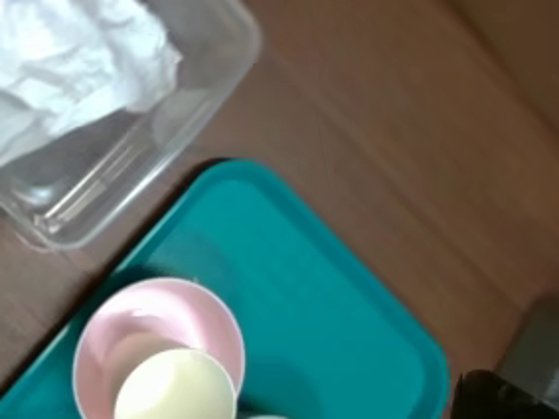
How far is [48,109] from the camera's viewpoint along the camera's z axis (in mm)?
386

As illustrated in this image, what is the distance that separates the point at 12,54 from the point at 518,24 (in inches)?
16.24

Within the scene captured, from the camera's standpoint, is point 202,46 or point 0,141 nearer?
point 0,141

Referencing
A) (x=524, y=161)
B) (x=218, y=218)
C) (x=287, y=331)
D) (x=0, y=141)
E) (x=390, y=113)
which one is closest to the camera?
(x=0, y=141)

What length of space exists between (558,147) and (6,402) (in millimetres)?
548

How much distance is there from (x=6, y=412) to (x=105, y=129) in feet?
0.67

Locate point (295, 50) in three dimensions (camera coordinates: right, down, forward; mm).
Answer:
(11, -130, 522)

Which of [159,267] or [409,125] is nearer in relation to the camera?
[159,267]

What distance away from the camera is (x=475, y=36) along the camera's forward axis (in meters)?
0.61

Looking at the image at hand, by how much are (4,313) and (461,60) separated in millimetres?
447

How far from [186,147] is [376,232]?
0.614 ft

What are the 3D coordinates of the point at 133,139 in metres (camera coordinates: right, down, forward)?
(-0.108, -0.051, 0.459)

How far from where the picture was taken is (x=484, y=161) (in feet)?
2.05

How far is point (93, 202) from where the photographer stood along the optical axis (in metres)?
0.45

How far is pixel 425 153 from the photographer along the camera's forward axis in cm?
59.0

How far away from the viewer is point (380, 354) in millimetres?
573

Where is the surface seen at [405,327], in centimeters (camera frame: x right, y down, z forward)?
(10.5, 9.9, 57.5)

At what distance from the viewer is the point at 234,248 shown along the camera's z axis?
50.1 cm

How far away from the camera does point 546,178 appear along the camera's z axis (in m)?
0.66

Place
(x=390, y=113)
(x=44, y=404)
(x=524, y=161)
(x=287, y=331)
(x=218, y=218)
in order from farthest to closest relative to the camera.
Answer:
1. (x=524, y=161)
2. (x=390, y=113)
3. (x=287, y=331)
4. (x=218, y=218)
5. (x=44, y=404)

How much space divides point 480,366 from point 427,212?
0.16 meters

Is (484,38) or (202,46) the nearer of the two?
(202,46)

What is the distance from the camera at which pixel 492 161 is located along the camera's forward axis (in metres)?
0.63
